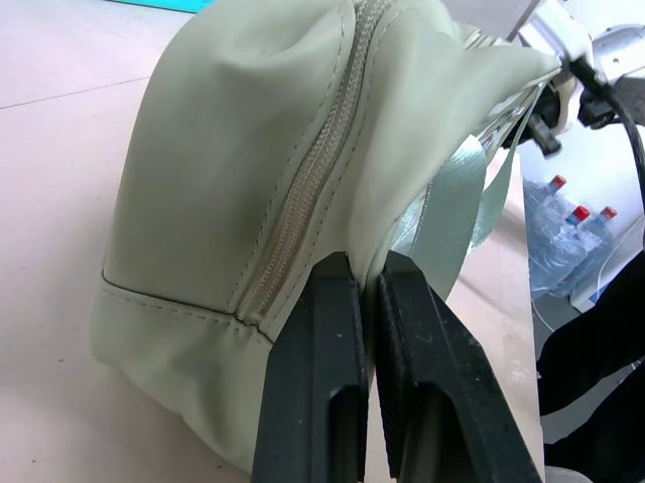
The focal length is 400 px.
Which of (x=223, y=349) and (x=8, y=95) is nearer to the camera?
(x=223, y=349)

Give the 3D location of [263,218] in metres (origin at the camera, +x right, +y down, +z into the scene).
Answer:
(-0.017, -0.007, 0.107)

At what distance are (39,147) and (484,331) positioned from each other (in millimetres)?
309

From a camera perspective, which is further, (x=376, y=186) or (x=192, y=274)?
(x=192, y=274)

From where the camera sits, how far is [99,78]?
0.306m

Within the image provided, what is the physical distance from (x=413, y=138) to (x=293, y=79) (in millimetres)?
32

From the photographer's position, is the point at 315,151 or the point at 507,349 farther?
the point at 507,349

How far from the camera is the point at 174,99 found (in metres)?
0.097

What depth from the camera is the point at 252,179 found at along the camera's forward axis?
104 mm

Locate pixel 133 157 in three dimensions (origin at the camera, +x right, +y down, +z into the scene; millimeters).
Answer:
(-49, -22, 100)

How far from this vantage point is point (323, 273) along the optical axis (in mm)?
80

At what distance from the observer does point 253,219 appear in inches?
4.21

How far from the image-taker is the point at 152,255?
0.109 metres

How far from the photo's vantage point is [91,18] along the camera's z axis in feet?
1.238

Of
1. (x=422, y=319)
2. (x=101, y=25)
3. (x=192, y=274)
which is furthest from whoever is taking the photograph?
(x=101, y=25)

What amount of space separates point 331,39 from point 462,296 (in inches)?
9.73

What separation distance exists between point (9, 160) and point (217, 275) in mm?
183

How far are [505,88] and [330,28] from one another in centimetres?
5.0

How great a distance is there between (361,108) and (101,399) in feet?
0.447

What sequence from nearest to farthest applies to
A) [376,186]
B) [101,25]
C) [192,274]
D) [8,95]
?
1. [376,186]
2. [192,274]
3. [8,95]
4. [101,25]

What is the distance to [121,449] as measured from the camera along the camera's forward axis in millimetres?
134

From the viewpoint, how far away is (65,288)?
17.3cm

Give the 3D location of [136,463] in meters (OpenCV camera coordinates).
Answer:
(-0.064, 0.075, 0.132)
